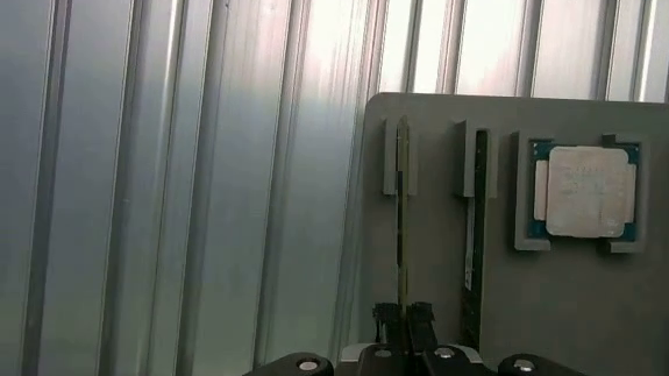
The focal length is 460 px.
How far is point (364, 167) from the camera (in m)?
0.232
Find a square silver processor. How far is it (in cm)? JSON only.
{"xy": [590, 188], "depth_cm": 21.8}
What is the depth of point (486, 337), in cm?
23.1
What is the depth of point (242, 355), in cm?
23.5
